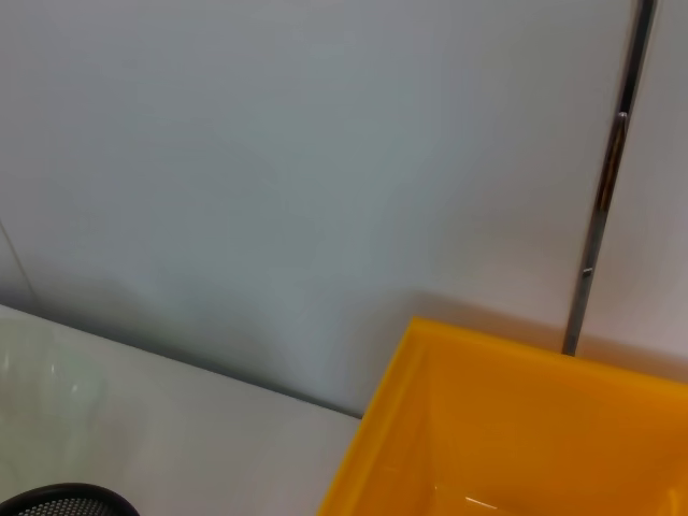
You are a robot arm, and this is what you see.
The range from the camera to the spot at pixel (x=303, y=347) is 402 millimetres.
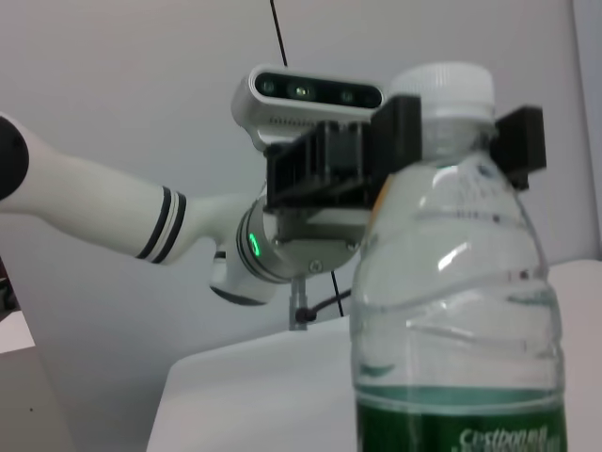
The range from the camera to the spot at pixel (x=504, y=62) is 714 millimetres.
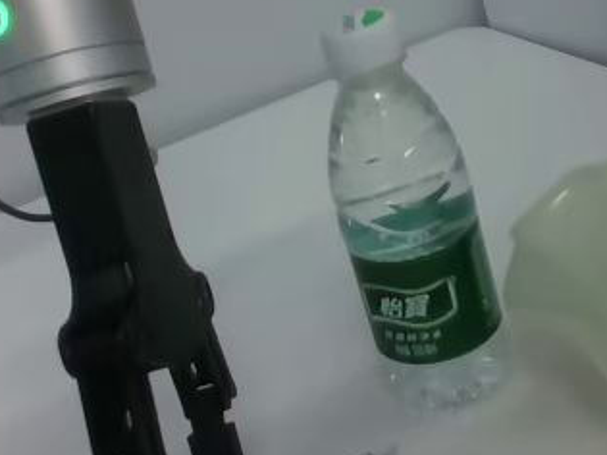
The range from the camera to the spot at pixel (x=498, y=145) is 747 millimetres.
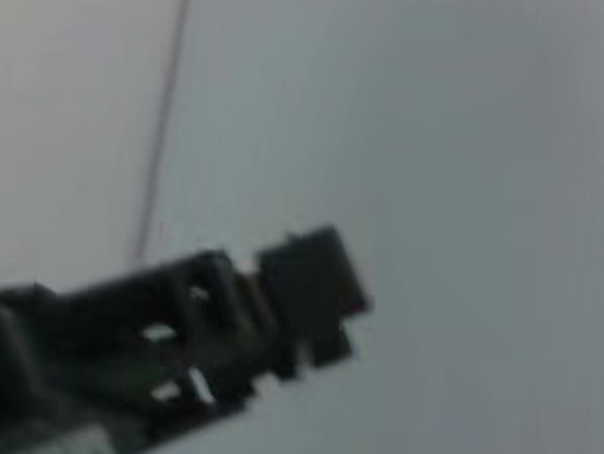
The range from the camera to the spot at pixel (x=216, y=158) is 924 millimetres.
